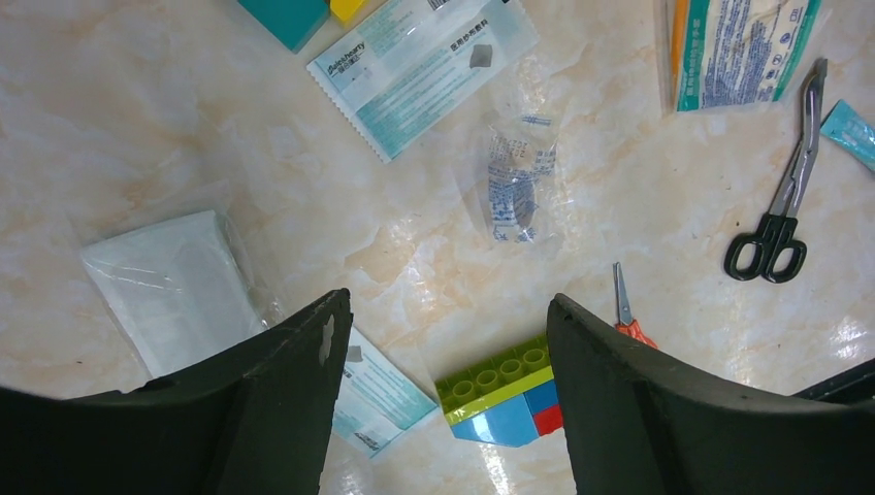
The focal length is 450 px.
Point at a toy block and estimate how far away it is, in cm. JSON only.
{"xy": [507, 397], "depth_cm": 26.2}
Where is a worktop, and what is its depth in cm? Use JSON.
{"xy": [134, 134], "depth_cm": 20.6}
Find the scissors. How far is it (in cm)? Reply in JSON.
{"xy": [791, 180], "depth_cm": 29.2}
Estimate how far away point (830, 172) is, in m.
0.299
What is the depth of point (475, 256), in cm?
26.3
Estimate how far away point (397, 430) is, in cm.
28.8
